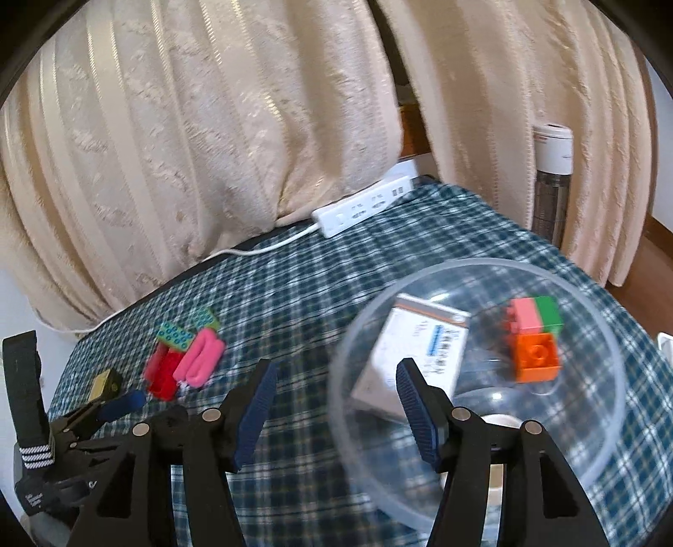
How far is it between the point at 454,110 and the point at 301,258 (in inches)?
15.21

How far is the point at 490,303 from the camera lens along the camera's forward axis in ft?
0.655

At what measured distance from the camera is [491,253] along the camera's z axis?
0.244 m

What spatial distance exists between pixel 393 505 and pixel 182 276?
1.751 ft

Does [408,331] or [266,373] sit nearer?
[266,373]

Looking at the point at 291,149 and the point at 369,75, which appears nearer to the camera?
the point at 369,75

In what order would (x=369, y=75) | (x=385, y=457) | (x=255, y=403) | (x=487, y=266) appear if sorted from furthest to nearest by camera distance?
1. (x=369, y=75)
2. (x=487, y=266)
3. (x=385, y=457)
4. (x=255, y=403)

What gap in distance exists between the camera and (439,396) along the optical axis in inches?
3.29

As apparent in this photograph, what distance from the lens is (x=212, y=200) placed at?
36.4 centimetres

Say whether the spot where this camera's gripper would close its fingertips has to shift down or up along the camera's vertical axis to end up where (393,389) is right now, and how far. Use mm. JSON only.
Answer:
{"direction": "down", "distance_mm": 20}

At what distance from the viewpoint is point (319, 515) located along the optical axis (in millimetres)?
119

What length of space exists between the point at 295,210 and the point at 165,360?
0.305 m

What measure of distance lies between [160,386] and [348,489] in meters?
0.223

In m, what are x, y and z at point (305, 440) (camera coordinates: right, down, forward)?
(-0.024, 0.105, 0.166)

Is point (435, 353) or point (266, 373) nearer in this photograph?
point (266, 373)

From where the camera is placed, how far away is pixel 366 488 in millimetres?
106

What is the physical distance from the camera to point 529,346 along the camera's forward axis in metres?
0.137

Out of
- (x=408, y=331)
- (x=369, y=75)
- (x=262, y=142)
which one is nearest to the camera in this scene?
(x=408, y=331)

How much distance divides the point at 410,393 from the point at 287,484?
0.123 meters

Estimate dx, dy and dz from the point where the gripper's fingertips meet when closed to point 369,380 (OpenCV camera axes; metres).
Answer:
(0.018, 0.016, 0.025)

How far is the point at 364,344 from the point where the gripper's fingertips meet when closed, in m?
0.057

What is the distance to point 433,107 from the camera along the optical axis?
0.346 m

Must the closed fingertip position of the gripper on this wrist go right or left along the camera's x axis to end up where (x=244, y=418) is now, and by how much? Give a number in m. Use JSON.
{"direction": "left", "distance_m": 0.032}

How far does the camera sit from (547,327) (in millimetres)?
134

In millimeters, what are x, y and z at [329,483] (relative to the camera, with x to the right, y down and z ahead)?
(-6, 121, 136)

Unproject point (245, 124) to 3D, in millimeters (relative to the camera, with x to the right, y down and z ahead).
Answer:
(-137, -250, 302)

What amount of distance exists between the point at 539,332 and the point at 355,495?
0.161m
